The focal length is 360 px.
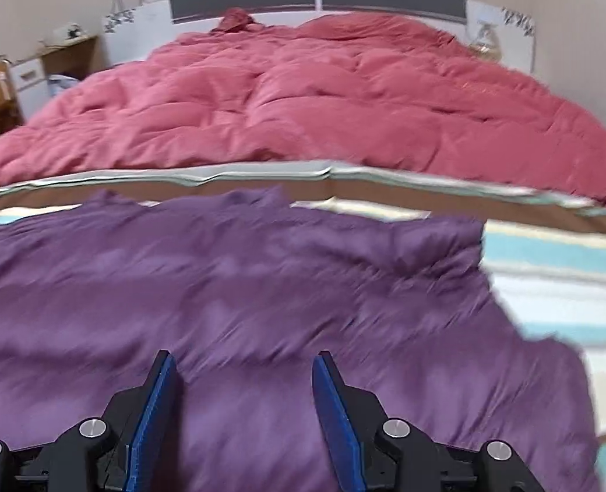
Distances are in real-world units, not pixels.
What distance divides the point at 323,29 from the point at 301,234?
1.726 m

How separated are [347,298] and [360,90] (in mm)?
568

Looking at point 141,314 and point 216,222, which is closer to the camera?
point 141,314

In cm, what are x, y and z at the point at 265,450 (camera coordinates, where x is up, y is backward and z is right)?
(-6.2, -9.5, -1.0)

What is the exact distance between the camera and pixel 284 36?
149.4 centimetres

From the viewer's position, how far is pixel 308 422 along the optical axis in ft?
0.343

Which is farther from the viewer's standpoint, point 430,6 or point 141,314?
point 430,6

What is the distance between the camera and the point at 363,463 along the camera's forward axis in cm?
6.6

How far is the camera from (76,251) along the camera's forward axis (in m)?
0.183

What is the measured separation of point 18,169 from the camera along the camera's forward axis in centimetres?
50.0

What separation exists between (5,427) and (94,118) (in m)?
0.775

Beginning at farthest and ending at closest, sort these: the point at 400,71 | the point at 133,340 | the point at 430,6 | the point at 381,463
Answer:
1. the point at 430,6
2. the point at 400,71
3. the point at 133,340
4. the point at 381,463

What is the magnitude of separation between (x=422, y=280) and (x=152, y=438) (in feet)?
0.517

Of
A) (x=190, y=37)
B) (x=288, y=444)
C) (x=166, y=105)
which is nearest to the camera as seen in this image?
(x=288, y=444)

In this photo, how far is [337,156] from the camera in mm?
465

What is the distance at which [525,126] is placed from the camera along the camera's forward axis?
2.006ft

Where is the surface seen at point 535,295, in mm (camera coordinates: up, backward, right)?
(-34, -234, 184)

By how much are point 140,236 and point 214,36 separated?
63.26 inches

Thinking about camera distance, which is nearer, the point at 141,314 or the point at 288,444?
the point at 288,444

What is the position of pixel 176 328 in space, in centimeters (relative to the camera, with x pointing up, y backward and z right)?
(-3.2, -13.1, -4.9)

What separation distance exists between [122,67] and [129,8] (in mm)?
1466

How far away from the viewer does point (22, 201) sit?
34.0 cm

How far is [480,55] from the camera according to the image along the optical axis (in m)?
1.750
